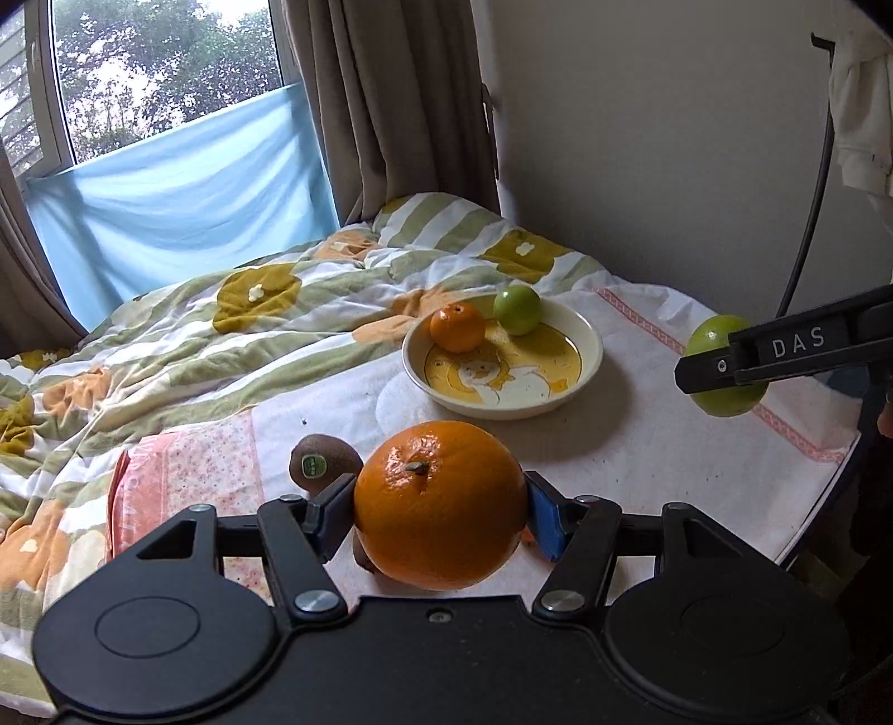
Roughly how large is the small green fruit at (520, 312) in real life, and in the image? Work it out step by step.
True size ~ 5.5 cm
Edge pixels: (505, 287), (531, 330)
Size in pixels = sqrt((531 - 505)**2 + (330 - 287)**2) = 50 px
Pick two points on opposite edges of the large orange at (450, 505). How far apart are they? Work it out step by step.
True size ~ 5.3 cm
Edge pixels: (354, 505), (526, 505)
Size in pixels = 526 - 354 = 172 px
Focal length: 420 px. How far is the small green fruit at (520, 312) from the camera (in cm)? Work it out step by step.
Depth = focal length * true size / size in pixels = 420 * 5.5 / 50 = 46.2 cm
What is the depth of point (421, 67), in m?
1.113
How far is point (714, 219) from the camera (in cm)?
73.9
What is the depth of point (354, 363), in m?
0.758
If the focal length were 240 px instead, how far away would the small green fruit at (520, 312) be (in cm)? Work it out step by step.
Depth = focal length * true size / size in pixels = 240 * 5.5 / 50 = 26.4 cm
